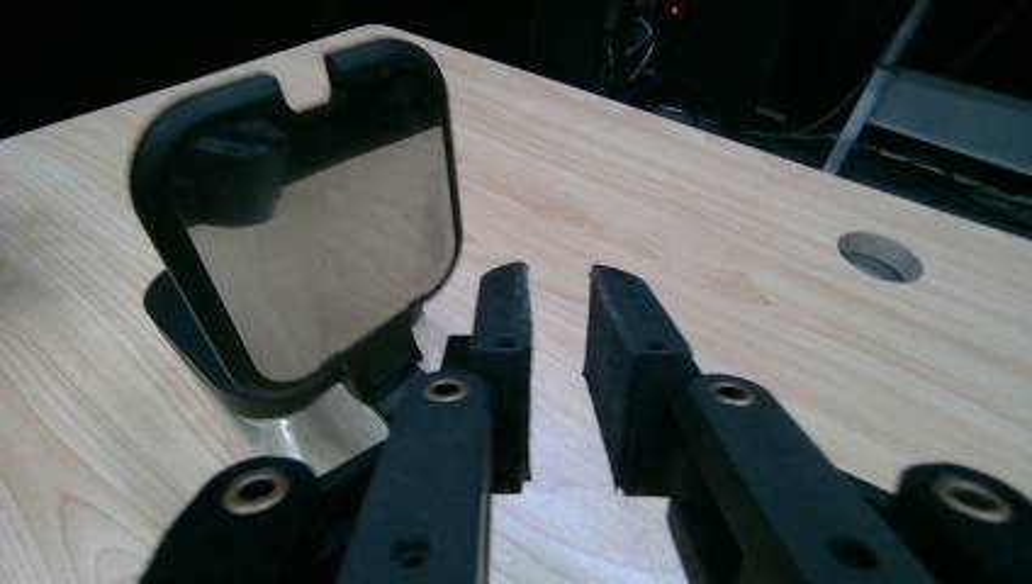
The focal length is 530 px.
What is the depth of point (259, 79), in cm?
10.1
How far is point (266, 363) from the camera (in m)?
0.126
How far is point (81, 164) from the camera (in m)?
0.373
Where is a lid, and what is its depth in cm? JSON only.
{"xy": [307, 232], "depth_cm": 12.1}
